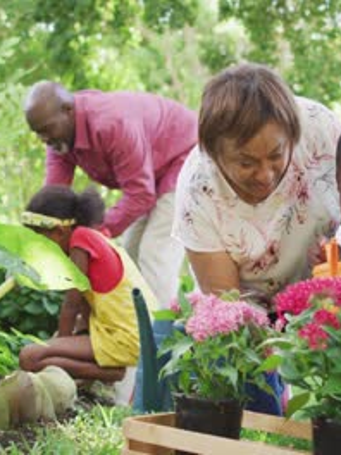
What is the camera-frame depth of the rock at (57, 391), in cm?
394.3
